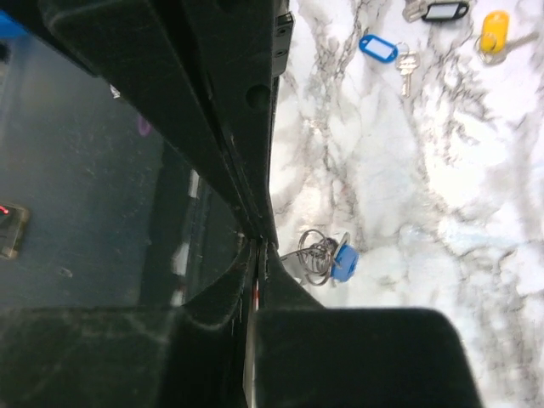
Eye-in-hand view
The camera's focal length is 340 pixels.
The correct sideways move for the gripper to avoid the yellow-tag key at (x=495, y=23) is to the left.
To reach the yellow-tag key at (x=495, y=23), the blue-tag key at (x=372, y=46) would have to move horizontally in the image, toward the right.
